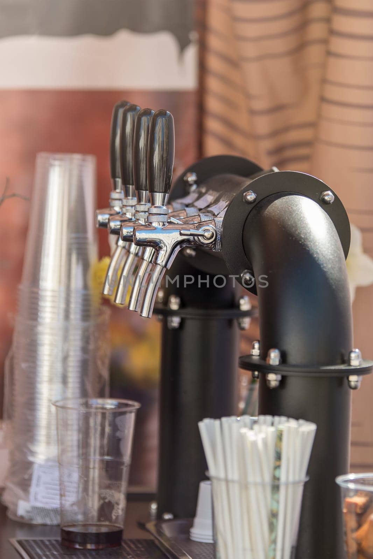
The true length of the clear plastic cup at pixel (94, 469), not its pixel size, is 0.176 metres.
The camera depth at the black metal flange at pixel (260, 194) is 1.162 metres.
Taking the chrome beer faucet at pixel (159, 212) and the metal screw at pixel (256, 354) at their real sizes, the bigger is the chrome beer faucet.
Depth-wise, of the white plastic cup at pixel (203, 515) and the metal screw at pixel (256, 354), the nearer is the metal screw.
Ranking the chrome beer faucet at pixel (159, 212) and the clear plastic cup at pixel (94, 469) by depth, the farther comes out as the clear plastic cup.
